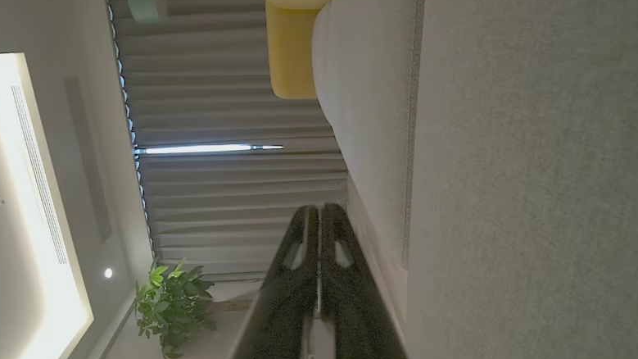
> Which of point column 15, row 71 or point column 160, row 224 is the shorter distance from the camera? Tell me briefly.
It looks like point column 15, row 71 is nearer.
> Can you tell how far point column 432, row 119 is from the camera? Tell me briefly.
It's 0.34 m away.
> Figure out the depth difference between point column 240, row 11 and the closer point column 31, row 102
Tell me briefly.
Something like 0.96 m.
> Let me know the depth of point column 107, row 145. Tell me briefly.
Around 3.77 m.
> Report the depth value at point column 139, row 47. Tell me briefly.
Estimated at 3.58 m.
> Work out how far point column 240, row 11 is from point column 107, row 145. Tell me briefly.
Straight line: 1.75 m.
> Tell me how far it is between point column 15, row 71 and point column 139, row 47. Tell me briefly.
It comes to 1.23 m.
